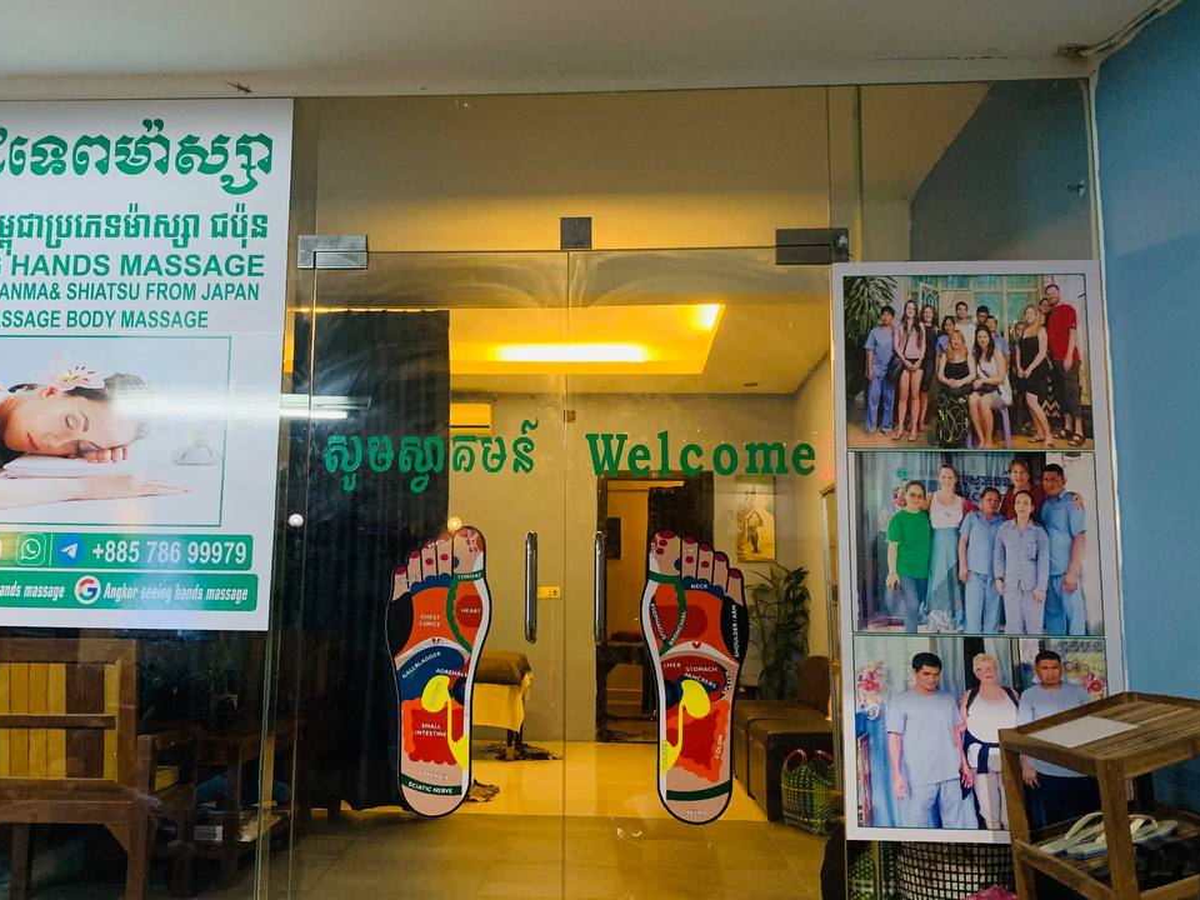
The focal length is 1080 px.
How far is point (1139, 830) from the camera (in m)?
2.523
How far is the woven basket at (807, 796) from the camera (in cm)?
305.7
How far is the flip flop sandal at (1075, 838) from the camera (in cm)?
262.1
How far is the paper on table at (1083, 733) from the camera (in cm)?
259.8
